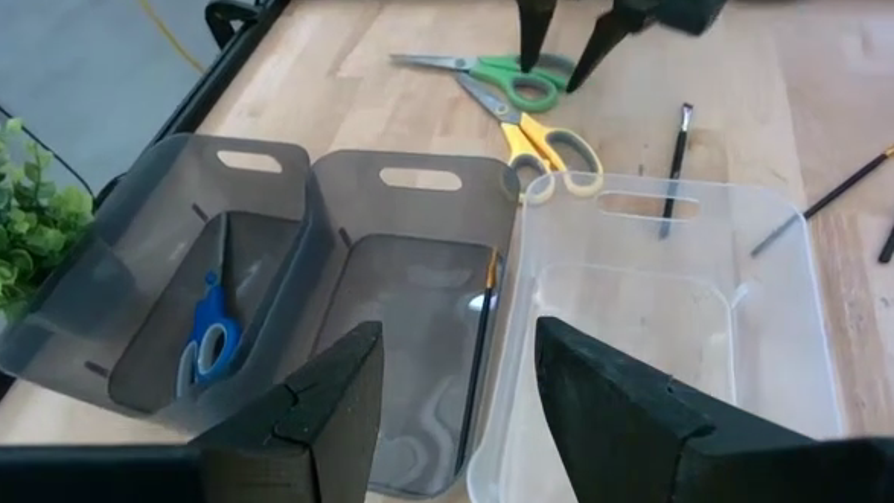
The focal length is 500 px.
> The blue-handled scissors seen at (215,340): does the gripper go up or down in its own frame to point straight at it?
In gripper coordinates, the vertical direction toward the blue-handled scissors seen at (215,340) is down.
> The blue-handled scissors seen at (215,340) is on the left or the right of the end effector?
Relative to the gripper, the blue-handled scissors seen at (215,340) is on the left.
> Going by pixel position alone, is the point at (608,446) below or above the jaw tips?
In the frame, the point at (608,446) is below the jaw tips.
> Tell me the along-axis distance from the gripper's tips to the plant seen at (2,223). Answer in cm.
Along where the gripper points, the separation between its tips and the plant seen at (2,223) is 18.4 cm.
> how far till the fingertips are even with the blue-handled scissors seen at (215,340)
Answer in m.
Measured along the approach axis, the fingertips are short of the blue-handled scissors seen at (215,340) by 0.180 m.
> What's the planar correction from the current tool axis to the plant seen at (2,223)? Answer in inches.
In the end effector's frame, pointing the fingers straight at the plant seen at (2,223) calls for a shift of 10.1 in to the left and 1.2 in down.
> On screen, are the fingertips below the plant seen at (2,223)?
Yes.
